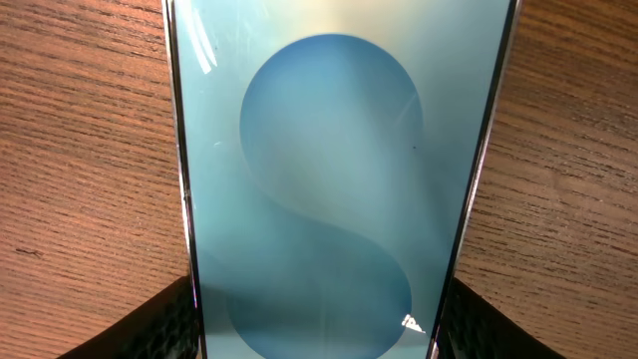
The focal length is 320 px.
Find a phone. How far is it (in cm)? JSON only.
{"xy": [335, 91], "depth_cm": 6.7}
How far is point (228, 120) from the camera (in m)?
0.07
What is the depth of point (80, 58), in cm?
7.3
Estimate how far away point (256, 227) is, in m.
0.08
